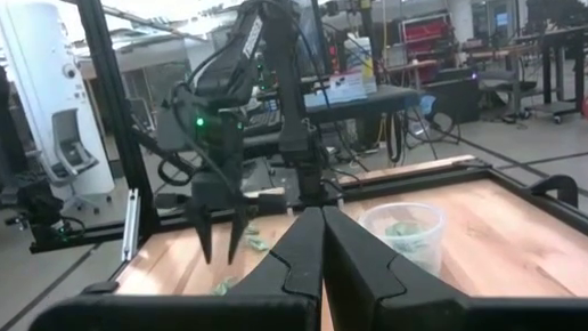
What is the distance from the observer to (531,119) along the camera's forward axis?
4.337 meters

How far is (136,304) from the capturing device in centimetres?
3.6

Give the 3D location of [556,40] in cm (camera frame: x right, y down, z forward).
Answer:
(281.9, -134.2, 396.4)

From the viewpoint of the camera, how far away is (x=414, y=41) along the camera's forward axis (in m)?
4.568

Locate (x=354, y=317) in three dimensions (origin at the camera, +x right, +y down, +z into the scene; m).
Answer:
(0.012, 0.030, 0.073)

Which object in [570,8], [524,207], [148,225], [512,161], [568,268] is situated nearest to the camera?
[568,268]

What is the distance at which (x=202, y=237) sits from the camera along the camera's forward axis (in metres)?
0.520

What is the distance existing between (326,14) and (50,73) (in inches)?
124.07

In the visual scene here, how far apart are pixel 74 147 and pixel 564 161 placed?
436.0 cm

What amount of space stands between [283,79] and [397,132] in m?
1.970

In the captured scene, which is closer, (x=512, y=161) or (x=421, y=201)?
(x=421, y=201)

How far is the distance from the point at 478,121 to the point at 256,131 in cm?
400.4

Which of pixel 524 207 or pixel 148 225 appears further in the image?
pixel 148 225

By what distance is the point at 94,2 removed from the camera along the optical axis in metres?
0.691

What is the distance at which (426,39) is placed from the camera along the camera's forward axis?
4553 mm

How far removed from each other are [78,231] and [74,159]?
124.35 inches

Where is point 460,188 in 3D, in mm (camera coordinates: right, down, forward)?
(334, 47, 748)

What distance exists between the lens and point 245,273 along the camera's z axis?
57.7cm

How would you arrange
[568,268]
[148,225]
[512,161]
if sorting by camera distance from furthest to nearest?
[512,161]
[148,225]
[568,268]

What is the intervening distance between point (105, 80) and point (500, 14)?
496.8 cm

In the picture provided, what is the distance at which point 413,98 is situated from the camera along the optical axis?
1.305 metres

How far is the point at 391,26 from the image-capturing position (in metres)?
4.531
